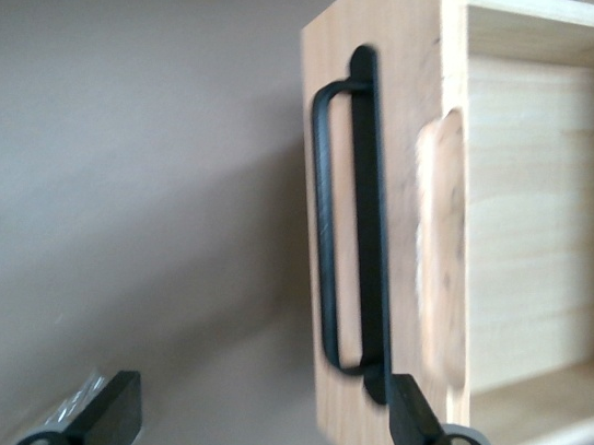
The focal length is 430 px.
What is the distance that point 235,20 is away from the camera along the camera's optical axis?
0.458 metres

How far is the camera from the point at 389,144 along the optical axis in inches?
8.50

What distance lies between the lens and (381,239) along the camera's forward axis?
22.4 cm

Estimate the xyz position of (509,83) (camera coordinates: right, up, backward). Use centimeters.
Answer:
(17.0, 11.1, -33.9)

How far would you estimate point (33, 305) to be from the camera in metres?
0.393

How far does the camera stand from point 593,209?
39.8 centimetres

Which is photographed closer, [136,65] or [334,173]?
[334,173]

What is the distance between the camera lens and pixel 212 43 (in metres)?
0.449

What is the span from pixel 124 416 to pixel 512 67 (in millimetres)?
358

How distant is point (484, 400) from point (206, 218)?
311 millimetres

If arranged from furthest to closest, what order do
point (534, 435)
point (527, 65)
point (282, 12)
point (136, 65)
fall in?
point (282, 12) → point (136, 65) → point (527, 65) → point (534, 435)

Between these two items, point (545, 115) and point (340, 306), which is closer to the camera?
point (340, 306)

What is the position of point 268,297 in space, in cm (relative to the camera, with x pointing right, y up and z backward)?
(-3.3, -8.7, -49.1)

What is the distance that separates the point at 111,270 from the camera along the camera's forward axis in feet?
1.378

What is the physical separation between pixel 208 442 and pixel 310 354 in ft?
0.490

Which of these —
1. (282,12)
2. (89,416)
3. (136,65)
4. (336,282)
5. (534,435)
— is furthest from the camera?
(282,12)

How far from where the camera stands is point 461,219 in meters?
0.186

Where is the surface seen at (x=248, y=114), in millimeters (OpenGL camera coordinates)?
(-53, 120, -470)

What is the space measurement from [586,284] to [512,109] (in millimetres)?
190

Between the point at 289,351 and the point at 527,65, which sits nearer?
the point at 527,65

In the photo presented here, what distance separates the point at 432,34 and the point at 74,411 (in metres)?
0.448

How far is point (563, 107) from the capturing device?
1.215 ft

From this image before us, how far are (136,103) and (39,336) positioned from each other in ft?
0.795
